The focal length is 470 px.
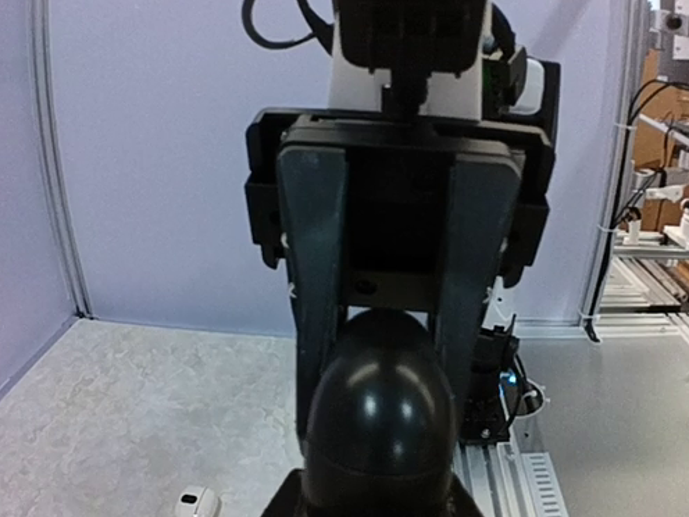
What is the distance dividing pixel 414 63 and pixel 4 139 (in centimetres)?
83.4

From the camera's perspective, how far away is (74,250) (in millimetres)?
868

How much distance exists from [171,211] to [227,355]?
0.27 m

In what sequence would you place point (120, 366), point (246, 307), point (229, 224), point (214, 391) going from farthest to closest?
point (246, 307) > point (229, 224) > point (120, 366) > point (214, 391)

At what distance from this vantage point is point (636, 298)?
35.69 inches

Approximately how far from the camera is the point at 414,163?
0.436ft

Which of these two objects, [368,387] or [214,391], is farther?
[214,391]

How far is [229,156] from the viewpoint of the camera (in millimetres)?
763

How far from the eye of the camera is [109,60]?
2.343 ft

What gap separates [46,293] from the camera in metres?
0.81

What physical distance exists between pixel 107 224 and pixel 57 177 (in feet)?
0.47

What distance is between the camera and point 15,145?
694 millimetres

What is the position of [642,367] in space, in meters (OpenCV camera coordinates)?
(0.511, 0.193, 0.690)

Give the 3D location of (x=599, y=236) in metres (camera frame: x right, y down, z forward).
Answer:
(0.446, -0.036, 0.747)

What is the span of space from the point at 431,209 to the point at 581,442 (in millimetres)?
572

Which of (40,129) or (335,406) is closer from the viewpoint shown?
(335,406)

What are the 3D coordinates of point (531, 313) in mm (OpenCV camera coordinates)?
(350, 105, 838)

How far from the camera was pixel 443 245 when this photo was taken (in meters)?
0.12

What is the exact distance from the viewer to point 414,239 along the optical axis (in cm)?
15.9

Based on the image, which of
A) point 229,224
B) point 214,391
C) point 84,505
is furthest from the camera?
point 229,224

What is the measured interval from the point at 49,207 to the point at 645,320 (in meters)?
1.21

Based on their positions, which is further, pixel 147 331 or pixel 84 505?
pixel 147 331

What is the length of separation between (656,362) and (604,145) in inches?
15.48
